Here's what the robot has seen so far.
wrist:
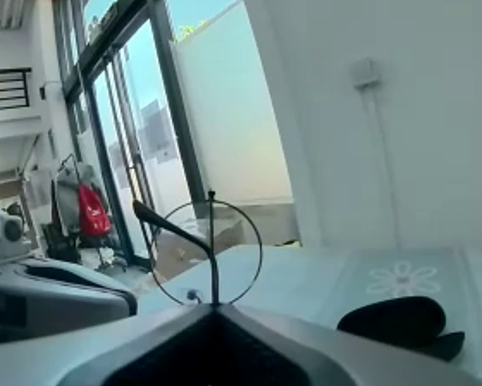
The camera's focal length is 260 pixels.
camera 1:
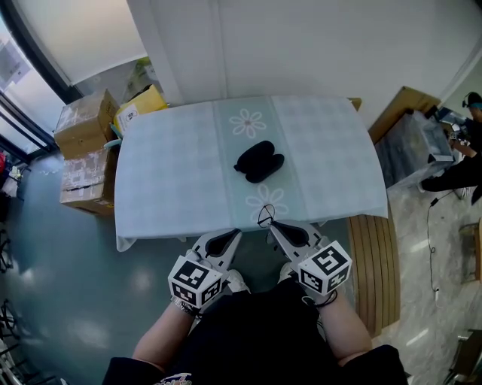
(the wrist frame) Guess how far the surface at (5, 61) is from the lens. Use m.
approximately 2.85 m
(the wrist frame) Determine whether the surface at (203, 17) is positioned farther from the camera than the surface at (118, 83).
no
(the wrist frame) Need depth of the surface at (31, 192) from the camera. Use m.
approximately 3.51 m
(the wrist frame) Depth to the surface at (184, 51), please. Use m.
approximately 1.62 m
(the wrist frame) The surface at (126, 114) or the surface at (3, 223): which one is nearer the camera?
the surface at (3, 223)
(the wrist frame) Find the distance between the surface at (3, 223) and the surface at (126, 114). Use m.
approximately 2.34 m
